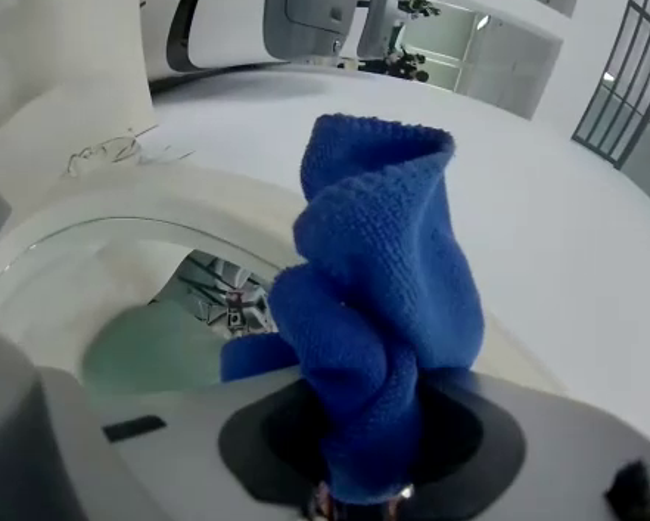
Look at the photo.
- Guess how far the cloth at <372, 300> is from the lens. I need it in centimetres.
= 7.5
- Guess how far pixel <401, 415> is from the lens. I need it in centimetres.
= 7.0
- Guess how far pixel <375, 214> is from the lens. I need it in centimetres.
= 6.9
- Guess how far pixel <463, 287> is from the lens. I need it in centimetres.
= 7.8
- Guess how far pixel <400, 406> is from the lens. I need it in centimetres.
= 7.0
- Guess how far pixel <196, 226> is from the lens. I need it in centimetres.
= 18.8
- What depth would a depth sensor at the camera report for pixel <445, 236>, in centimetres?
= 7.9
